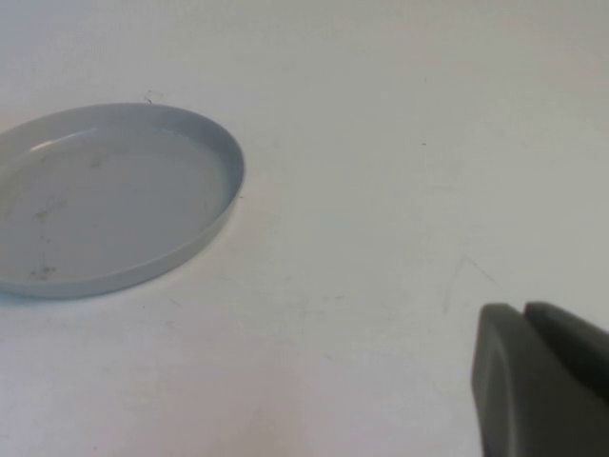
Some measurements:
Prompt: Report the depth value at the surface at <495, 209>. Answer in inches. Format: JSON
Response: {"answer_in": 14.5}

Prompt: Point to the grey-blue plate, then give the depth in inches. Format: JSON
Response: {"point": [115, 200], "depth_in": 14.5}

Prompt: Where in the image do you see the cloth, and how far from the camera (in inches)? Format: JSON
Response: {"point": null, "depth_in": null}

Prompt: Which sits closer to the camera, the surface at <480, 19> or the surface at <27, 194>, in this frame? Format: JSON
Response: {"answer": "surface at <27, 194>"}

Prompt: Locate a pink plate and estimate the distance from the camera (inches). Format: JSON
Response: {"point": null, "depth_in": null}

